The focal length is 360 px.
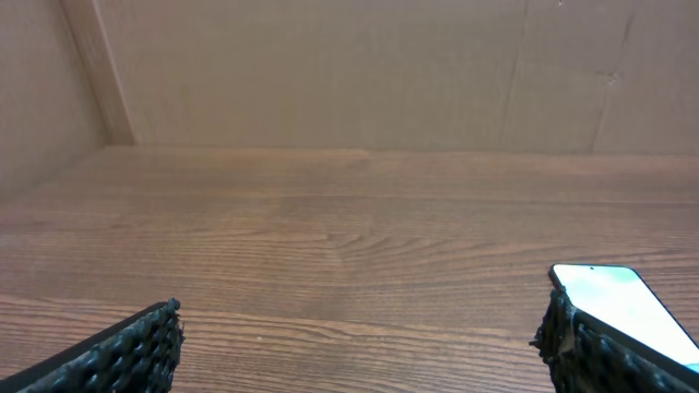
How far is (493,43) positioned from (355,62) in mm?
208

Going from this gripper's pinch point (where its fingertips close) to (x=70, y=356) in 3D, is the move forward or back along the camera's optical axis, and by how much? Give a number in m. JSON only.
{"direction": "back", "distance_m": 0.034}

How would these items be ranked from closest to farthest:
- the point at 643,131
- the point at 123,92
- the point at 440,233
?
the point at 440,233 → the point at 643,131 → the point at 123,92

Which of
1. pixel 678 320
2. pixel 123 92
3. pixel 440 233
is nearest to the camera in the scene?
pixel 678 320

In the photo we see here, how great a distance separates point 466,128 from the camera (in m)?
0.589

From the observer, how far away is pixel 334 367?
0.875 feet

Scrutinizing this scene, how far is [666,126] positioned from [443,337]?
54.4 cm

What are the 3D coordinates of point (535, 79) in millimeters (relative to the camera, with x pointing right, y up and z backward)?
(284, 181, -540)

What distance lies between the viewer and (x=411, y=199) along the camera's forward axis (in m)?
0.475

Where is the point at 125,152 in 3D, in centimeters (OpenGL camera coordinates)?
(-41.5, 8.3, -64.9)

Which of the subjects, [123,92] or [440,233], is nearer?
[440,233]

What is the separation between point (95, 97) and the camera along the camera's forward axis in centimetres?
64.7

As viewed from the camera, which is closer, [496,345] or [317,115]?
[496,345]

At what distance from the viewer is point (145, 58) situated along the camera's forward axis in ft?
1.966

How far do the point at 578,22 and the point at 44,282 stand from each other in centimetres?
73.1

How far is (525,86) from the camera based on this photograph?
0.547 m

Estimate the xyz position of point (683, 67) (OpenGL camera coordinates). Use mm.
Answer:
(481, 188, -509)

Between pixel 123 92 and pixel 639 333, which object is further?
pixel 123 92

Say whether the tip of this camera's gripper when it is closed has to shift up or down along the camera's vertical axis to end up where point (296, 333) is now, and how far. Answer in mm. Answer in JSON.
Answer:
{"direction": "down", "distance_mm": 79}

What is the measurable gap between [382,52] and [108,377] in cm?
55.5

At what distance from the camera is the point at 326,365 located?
0.879 feet

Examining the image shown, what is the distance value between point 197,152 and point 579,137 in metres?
0.653

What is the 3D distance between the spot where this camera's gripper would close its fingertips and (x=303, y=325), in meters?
0.222

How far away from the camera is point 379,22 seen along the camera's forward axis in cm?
52.9

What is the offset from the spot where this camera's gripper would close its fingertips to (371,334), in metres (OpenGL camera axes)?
(0.018, -0.079, -0.196)

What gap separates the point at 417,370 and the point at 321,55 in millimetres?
473

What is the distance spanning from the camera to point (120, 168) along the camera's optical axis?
1.930ft
